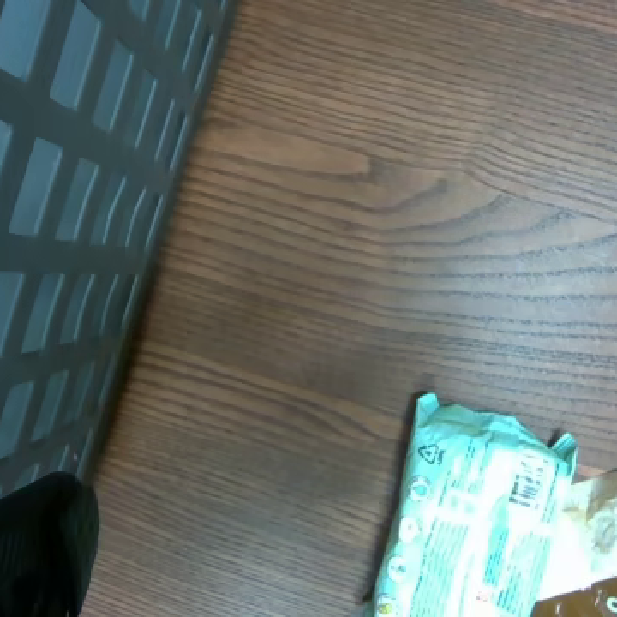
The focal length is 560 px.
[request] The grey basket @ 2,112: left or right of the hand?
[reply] left
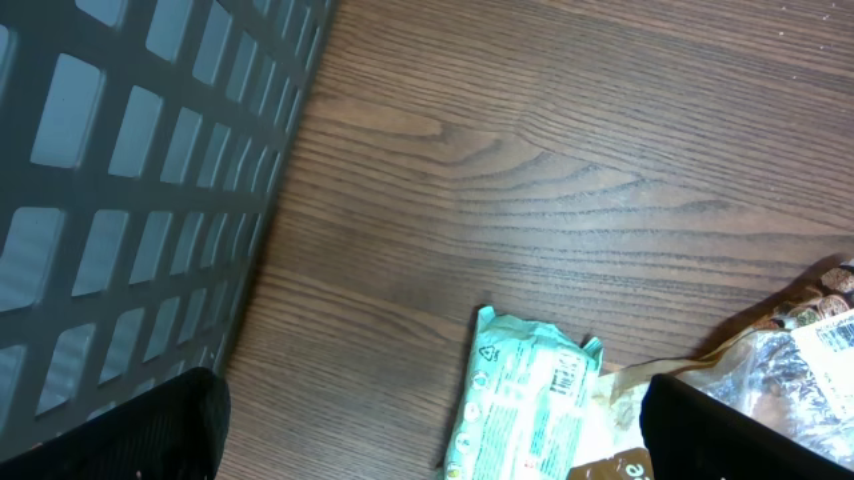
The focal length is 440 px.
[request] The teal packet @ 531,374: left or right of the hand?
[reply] right
